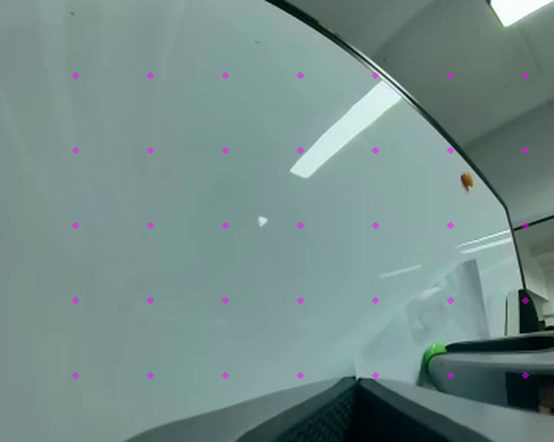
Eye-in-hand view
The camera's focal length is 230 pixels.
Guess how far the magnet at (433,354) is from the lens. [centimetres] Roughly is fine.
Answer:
roughly 12 centimetres
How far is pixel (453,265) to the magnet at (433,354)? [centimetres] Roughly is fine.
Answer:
roughly 11 centimetres
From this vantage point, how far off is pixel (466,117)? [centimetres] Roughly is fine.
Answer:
roughly 186 centimetres
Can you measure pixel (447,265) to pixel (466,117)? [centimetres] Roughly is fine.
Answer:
roughly 267 centimetres
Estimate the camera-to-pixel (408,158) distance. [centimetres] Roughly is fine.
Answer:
roughly 22 centimetres
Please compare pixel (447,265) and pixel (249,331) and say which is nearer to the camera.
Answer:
pixel (249,331)
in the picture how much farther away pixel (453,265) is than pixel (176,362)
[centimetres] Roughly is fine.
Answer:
roughly 11 centimetres
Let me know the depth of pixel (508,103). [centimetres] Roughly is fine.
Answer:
roughly 150 centimetres
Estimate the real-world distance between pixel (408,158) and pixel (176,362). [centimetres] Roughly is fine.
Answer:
roughly 25 centimetres
